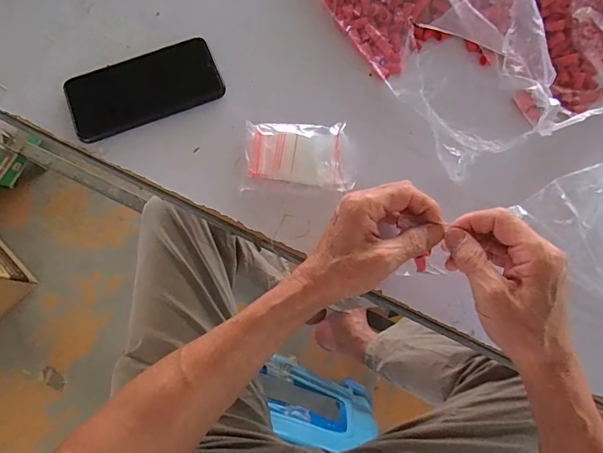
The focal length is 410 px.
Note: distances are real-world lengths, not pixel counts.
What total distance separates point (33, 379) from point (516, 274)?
4.080 feet

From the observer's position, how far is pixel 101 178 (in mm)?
1057

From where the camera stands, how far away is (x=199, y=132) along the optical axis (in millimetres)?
429

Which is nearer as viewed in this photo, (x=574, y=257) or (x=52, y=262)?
(x=574, y=257)

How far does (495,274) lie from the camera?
0.311m

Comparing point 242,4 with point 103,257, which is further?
point 103,257

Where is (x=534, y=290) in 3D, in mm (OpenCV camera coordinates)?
(167, 45, 297)

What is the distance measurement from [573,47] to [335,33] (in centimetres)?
25.9

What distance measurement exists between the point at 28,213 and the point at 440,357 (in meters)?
1.200

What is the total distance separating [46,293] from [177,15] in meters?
0.997

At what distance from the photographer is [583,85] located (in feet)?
1.453

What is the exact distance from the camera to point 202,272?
1.904 feet

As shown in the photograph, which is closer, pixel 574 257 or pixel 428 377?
pixel 574 257

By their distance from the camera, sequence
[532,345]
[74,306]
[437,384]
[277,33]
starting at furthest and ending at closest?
[74,306] → [437,384] → [277,33] → [532,345]

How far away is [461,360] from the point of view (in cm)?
67.6

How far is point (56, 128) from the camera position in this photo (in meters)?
0.426

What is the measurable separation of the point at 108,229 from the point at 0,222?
1.147 ft

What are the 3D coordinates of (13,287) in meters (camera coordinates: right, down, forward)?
(-0.761, 0.161, 1.084)

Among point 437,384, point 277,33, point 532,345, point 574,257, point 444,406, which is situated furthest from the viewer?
point 437,384

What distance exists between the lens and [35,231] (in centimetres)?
120.7

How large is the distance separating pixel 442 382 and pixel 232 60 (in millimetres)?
586

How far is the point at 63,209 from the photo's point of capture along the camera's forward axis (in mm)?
1204

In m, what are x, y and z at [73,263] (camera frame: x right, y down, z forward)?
(-0.651, 0.104, 1.168)
